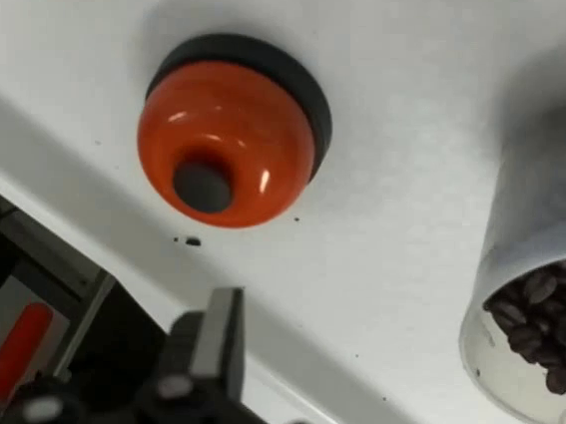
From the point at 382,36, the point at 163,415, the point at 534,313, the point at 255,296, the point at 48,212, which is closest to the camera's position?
the point at 163,415

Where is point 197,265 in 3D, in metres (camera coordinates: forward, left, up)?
(0.339, 0.040, -0.025)

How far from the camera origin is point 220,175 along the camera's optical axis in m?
0.25

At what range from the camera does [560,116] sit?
0.807 ft

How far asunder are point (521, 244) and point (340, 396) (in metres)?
0.20

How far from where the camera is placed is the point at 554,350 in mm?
219

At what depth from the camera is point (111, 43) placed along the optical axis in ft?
0.90

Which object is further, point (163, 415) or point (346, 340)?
point (346, 340)

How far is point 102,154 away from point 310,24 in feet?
0.37

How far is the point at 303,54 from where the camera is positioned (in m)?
0.26

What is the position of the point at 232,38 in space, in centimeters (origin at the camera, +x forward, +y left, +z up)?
(25.6, 1.8, 6.0)

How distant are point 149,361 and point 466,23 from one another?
477 millimetres

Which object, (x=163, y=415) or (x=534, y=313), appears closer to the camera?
(x=163, y=415)

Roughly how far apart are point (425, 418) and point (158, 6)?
25.1cm

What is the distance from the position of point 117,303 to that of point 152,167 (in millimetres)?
409

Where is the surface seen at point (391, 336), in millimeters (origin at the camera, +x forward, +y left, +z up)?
(344, -52, -59)

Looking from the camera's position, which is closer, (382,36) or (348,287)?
(382,36)

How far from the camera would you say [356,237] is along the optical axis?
0.31 meters

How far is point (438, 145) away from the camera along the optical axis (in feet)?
0.88

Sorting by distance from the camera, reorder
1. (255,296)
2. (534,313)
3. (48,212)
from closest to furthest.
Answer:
1. (534,313)
2. (48,212)
3. (255,296)

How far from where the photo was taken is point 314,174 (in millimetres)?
278

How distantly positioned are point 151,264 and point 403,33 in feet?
0.52

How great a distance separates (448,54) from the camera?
0.24m
